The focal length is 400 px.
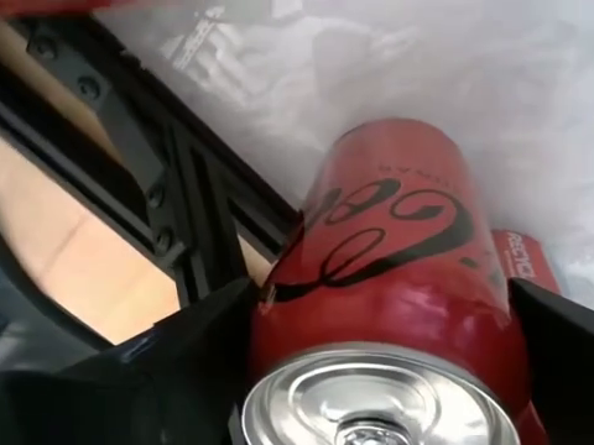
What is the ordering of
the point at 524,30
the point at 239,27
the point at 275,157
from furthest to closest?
the point at 275,157, the point at 239,27, the point at 524,30

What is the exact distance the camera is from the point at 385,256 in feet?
0.264

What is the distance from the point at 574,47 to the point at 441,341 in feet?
0.444

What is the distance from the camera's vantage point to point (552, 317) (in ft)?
0.249

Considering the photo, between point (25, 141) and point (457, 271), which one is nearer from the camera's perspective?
point (457, 271)

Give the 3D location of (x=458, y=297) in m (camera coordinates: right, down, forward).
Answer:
(0.030, 0.014, 0.073)

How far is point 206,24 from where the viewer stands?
0.168 m

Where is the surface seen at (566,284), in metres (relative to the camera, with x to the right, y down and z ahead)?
(0.136, 0.031, 0.190)

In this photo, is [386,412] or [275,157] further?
[275,157]

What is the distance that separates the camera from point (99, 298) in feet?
0.914

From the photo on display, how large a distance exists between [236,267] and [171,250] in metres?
0.025

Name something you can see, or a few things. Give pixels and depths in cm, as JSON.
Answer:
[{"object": "red soda can", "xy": [392, 267], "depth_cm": 7.8}]

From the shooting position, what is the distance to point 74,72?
0.169 meters

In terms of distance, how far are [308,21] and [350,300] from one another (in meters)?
0.126

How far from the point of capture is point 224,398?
0.085 metres

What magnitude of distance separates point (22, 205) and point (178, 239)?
15.3cm

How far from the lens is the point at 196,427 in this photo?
7.3 centimetres

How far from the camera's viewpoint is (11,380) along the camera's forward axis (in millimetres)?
38
